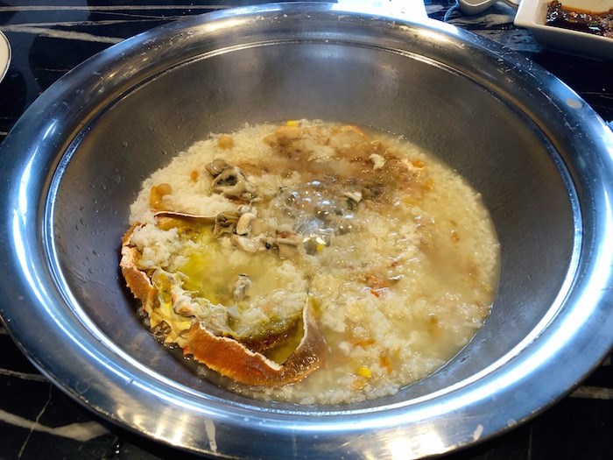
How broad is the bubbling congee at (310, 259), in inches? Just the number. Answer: 9.6
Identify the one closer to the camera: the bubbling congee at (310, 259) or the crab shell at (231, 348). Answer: crab shell
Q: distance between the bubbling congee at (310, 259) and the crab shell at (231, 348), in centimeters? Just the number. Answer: 8.7
